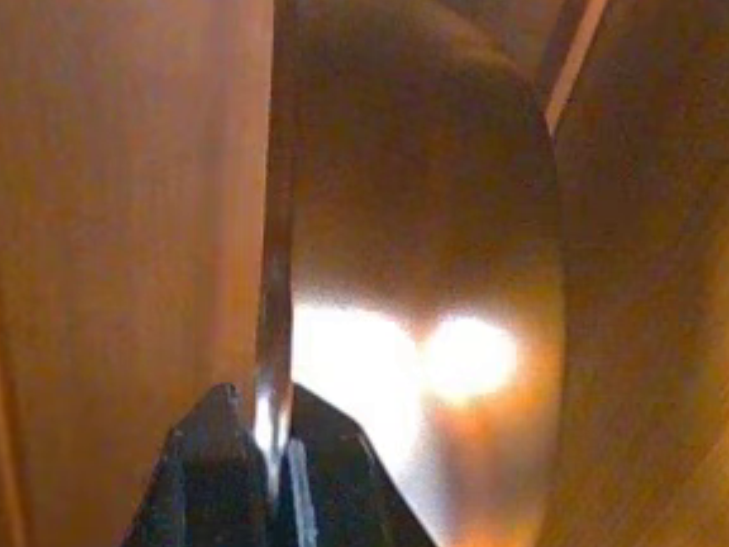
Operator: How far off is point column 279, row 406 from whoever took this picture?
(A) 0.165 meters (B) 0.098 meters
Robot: B
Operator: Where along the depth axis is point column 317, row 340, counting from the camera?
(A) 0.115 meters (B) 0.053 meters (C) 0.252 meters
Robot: A
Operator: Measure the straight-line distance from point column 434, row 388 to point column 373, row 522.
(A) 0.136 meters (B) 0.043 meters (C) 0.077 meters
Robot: B
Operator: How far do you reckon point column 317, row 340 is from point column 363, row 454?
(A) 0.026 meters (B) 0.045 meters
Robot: A
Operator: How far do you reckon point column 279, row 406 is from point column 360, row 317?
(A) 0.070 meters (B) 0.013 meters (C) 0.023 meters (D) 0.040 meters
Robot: C
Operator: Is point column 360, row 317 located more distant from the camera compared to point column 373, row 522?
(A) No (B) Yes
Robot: B
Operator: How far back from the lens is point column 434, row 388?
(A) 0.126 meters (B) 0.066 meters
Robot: A
